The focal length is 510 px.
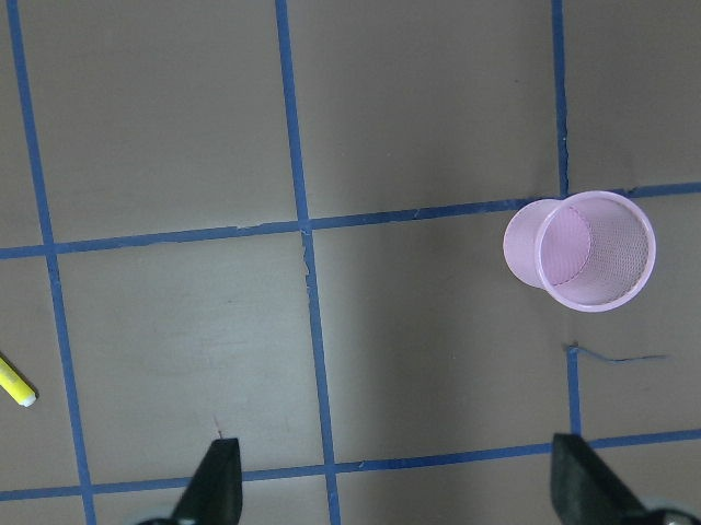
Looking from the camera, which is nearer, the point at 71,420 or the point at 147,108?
the point at 147,108

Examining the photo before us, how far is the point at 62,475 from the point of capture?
0.498 m

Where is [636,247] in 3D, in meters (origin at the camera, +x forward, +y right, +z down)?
(0.388, 0.216, -0.013)

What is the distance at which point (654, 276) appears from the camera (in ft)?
1.561

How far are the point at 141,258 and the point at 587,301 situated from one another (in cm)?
39.0

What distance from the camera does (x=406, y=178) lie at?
18.43 inches

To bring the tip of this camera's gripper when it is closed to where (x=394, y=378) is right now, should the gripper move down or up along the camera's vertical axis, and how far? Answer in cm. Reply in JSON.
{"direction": "down", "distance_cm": 5.3}

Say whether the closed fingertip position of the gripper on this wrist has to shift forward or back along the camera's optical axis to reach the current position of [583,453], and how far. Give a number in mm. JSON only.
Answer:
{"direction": "back", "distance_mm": 30}

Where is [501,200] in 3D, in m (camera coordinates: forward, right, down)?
(0.469, 0.136, -0.059)

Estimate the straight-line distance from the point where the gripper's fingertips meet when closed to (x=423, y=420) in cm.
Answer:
34.9

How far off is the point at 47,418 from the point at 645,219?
1.823 feet

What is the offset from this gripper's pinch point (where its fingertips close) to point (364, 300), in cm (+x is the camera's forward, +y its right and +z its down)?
(32.0, -0.2, -2.4)

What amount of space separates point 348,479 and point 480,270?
0.789ft

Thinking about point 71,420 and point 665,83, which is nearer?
point 665,83

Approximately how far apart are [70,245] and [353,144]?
28.0 centimetres

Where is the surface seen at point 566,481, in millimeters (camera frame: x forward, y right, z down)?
(135, 57, 58)

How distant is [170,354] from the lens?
0.486m

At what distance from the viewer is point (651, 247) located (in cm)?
37.6

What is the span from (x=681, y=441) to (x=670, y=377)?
66 mm

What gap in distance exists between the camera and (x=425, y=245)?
474mm

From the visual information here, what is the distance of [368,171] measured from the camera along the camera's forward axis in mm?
468

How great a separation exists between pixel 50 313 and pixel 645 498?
60.5cm

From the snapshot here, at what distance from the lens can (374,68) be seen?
45.8 centimetres

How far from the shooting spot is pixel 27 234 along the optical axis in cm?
47.4
